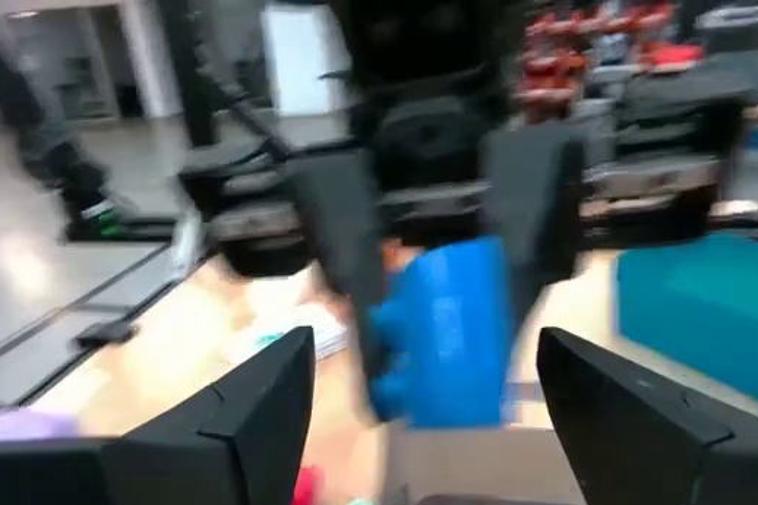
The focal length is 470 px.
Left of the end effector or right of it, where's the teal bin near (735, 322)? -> In the photo, the teal bin near (735, 322) is found to the right of the gripper.
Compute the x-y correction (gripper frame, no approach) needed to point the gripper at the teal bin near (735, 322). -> To center the teal bin near (735, 322) on the tool axis, the gripper moves 233 mm right and 96 mm down.
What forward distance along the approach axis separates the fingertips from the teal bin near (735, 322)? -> The axial distance from the jaws to the teal bin near (735, 322) is 195 mm.
